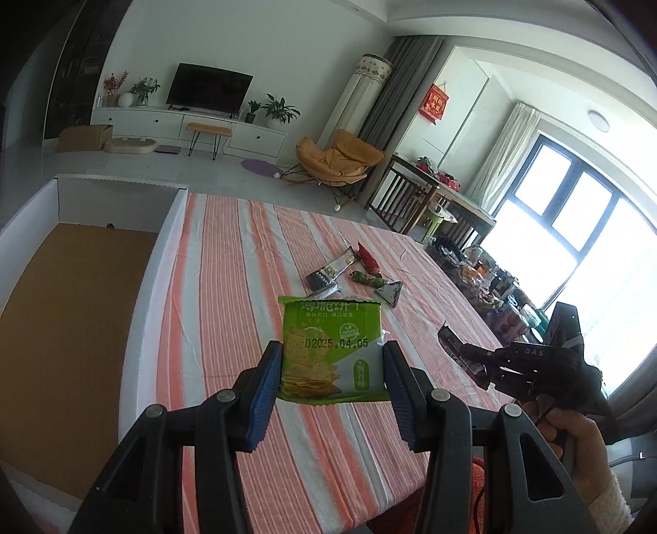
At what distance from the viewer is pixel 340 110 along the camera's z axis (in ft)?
7.793

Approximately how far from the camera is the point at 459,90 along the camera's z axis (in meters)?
1.963

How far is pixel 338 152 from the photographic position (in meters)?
2.352

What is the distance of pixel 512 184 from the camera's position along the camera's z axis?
8.565 ft

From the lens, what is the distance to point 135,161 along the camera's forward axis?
1542mm

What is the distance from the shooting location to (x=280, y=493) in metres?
0.194

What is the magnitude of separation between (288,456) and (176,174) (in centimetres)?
217.3

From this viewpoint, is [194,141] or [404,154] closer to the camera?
[194,141]

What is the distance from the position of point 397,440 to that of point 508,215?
3549 millimetres

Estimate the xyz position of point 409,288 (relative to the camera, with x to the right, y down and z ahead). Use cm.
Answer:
(20.6, 1.5, 65.3)

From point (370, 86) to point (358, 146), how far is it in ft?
2.614

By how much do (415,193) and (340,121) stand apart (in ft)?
4.054

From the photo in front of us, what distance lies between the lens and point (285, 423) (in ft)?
0.866

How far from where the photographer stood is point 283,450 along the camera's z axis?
237 millimetres

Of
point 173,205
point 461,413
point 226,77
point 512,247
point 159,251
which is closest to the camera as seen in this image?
point 461,413

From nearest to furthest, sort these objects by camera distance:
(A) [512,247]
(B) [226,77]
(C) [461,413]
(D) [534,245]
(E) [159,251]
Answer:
(C) [461,413] → (E) [159,251] → (B) [226,77] → (D) [534,245] → (A) [512,247]

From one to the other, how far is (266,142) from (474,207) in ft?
7.682

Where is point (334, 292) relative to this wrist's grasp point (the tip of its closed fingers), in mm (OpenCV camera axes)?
(5, -15, 368)

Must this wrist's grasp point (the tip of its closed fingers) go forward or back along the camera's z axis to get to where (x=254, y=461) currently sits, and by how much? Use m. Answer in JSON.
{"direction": "forward", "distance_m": 0.082}

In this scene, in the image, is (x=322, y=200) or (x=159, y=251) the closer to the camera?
(x=159, y=251)

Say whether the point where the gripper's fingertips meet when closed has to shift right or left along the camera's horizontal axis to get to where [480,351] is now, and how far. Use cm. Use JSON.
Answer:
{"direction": "right", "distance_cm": 17.1}

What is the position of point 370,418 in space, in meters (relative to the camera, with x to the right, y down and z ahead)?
(0.053, 0.190, 0.315)

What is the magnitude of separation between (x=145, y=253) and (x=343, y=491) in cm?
49.1

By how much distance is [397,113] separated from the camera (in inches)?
85.97

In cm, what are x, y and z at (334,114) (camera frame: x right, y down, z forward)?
(3.2, -191.2, 241.8)

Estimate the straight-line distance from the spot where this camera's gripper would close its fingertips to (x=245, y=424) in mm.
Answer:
69

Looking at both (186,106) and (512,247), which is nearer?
(186,106)
